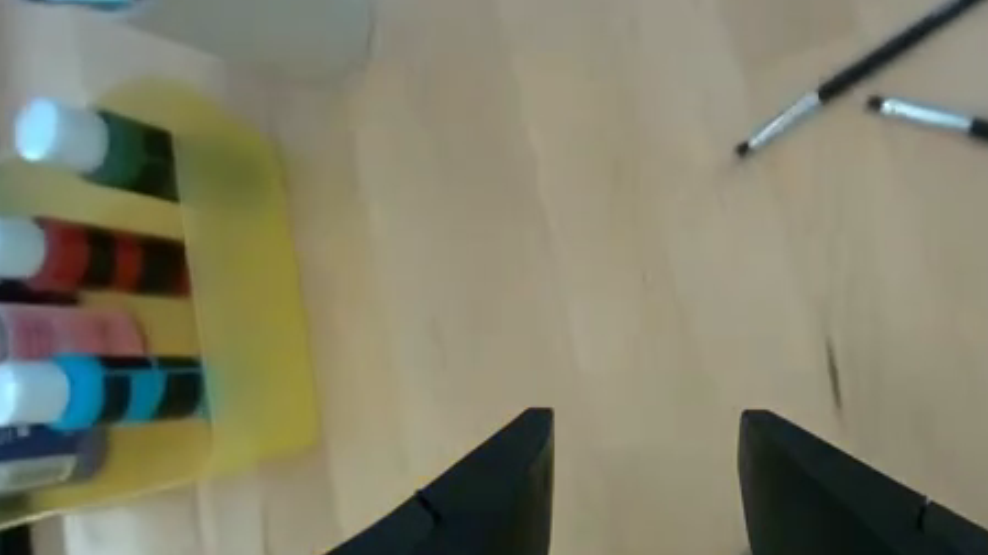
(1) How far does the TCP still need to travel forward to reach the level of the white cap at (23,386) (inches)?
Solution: 6.5 inches
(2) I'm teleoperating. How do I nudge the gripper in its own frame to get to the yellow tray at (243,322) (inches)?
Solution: 6.3 inches to the left; 2.2 inches down; 7.9 inches forward
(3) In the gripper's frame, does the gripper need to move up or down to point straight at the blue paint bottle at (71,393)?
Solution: down
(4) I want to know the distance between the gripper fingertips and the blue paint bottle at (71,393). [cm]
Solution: 30.1 centimetres
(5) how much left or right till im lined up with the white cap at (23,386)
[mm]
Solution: 239 millimetres to the left
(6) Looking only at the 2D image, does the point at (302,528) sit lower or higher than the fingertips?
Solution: lower
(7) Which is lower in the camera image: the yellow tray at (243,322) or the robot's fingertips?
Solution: the robot's fingertips
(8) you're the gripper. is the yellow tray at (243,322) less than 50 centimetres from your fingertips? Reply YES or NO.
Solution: YES
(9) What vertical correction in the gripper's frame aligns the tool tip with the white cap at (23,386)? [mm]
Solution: 71 millimetres down
